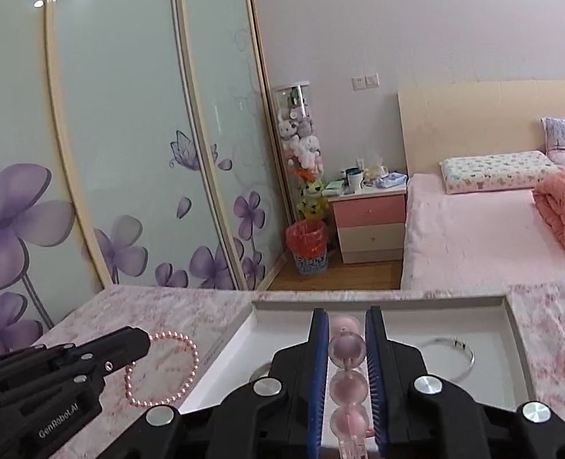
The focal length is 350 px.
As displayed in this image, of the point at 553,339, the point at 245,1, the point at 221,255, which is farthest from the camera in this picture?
the point at 245,1

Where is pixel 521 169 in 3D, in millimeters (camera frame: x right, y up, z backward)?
(1223, 318, -1502)

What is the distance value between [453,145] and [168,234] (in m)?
1.690

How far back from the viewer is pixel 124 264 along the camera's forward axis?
1.212 metres

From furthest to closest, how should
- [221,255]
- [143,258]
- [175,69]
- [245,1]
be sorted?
[245,1] > [221,255] > [175,69] > [143,258]

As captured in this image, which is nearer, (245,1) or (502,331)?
(502,331)

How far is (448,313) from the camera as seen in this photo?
360mm

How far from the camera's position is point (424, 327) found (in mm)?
365

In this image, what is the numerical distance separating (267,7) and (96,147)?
5.527 ft

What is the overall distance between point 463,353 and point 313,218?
199.6 cm

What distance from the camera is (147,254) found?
4.362ft

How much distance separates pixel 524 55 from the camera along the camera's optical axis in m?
1.619

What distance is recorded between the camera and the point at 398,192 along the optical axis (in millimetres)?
1904

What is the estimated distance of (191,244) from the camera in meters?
1.589

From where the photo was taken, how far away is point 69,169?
3.128ft

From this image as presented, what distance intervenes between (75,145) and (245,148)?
1174 millimetres

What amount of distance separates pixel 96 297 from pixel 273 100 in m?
1.921

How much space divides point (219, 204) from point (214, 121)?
0.438 metres

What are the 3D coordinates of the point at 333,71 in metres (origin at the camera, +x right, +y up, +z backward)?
(0.301, 1.038, -2.130)

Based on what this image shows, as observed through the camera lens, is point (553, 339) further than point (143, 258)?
No

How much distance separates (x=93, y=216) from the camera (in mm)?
1090

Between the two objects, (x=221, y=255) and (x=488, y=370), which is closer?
(x=488, y=370)

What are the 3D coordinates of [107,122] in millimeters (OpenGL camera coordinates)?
(-662, 385, -1152)
